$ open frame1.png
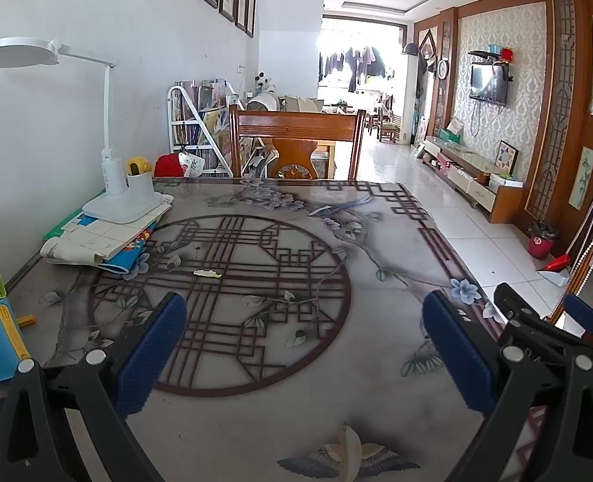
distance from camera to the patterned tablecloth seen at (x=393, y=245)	542 mm
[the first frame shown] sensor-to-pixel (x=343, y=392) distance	287 mm
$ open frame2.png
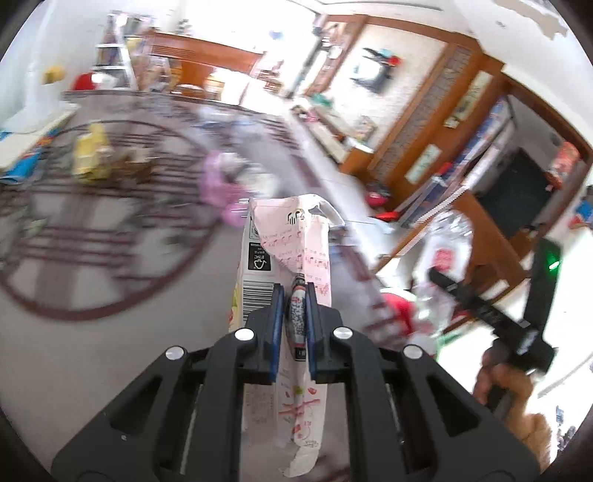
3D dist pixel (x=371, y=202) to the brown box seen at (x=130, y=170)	2337 mm
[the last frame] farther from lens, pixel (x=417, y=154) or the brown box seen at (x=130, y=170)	pixel (x=417, y=154)
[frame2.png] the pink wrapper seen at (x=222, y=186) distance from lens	299 mm
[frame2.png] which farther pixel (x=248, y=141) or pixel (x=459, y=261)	pixel (x=248, y=141)
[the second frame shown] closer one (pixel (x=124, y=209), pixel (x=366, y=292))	pixel (x=124, y=209)
